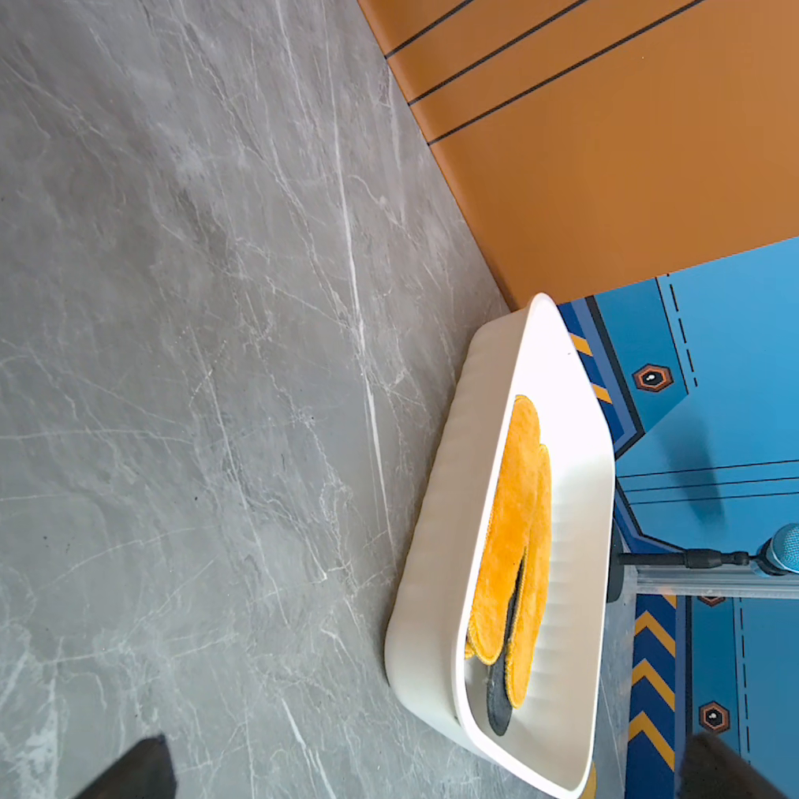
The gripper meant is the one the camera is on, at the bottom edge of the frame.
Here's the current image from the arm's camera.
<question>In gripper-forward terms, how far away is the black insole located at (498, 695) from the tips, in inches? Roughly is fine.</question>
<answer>9in.</answer>
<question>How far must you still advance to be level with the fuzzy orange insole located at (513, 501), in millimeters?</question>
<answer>308mm.</answer>
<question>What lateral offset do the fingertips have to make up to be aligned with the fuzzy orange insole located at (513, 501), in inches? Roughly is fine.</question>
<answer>Right by 3in.</answer>
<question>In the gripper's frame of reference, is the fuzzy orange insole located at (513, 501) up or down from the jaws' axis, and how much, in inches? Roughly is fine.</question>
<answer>Down by 5in.</answer>
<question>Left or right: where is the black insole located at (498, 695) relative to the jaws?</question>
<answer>Right.</answer>
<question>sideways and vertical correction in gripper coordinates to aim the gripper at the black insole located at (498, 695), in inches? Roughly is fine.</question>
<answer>Right by 2in; down by 10in.</answer>
